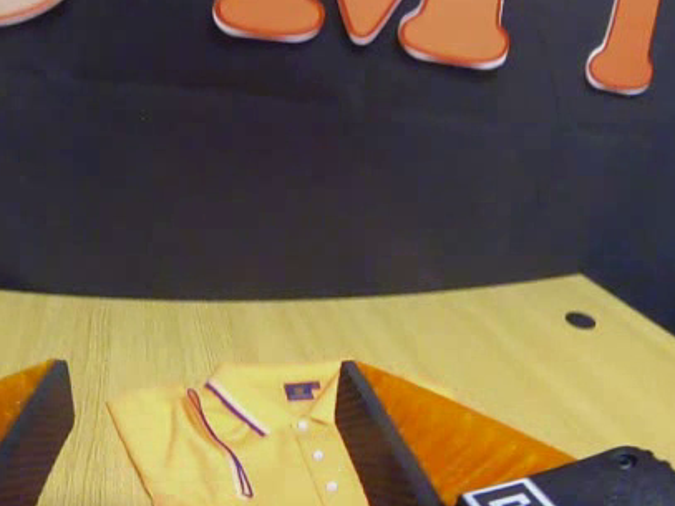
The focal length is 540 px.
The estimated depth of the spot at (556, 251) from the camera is 0.792 meters.
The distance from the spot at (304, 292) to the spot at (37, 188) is 0.364 meters.
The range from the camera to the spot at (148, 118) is 0.501 meters.
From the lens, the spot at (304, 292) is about 0.695 meters away.
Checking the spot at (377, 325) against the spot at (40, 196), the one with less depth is the spot at (40, 196).
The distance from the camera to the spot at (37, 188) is 0.503 meters.
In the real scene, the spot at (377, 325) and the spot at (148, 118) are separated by 0.390 meters, point to point.
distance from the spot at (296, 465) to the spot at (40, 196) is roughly 0.409 meters
